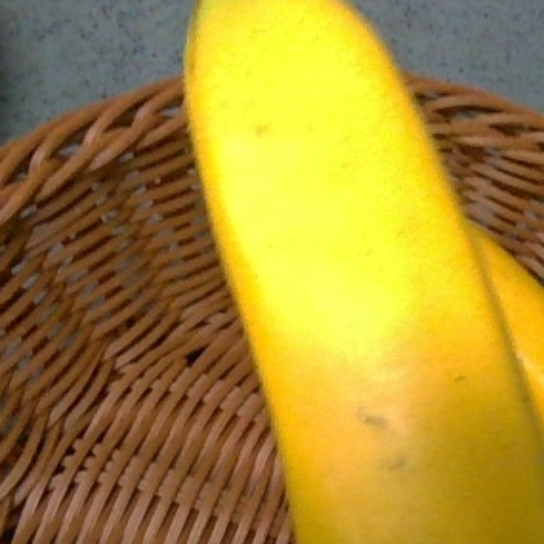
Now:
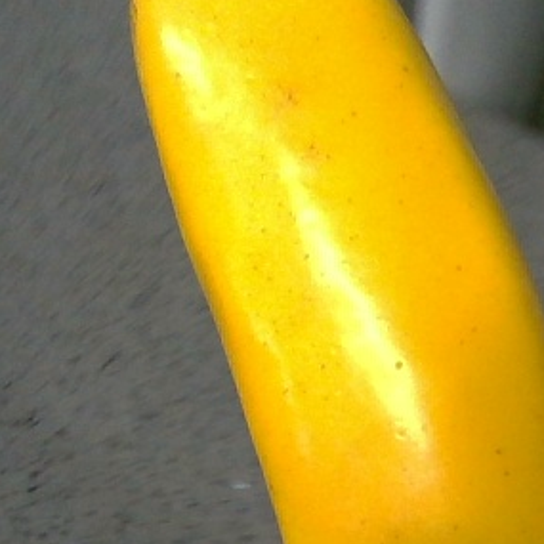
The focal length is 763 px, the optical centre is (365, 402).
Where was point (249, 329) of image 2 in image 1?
moved
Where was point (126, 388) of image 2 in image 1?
out of view
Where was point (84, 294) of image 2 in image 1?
out of view
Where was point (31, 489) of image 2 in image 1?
out of view
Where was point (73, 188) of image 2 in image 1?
out of view
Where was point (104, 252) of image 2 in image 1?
out of view
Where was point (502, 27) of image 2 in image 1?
out of view
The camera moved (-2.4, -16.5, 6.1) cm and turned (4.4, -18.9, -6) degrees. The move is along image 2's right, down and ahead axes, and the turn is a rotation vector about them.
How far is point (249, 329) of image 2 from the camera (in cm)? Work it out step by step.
In image 1: it moved, so can't triangulate
Depth by eye ≈ 7.7 cm
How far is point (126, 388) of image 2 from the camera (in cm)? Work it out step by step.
In image 1: out of view, so can't triangulate
Depth by eye ≈ 27.0 cm
